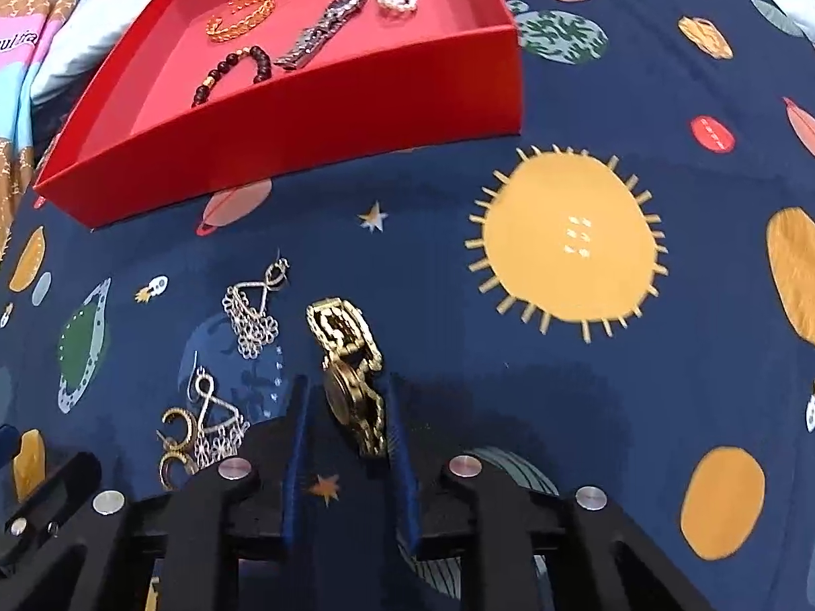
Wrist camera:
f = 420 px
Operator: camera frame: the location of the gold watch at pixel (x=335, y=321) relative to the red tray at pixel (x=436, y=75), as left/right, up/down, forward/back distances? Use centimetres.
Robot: 3.3 to the left, then 7.9 down, then 1.0 forward
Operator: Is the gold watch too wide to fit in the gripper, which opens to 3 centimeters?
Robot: no
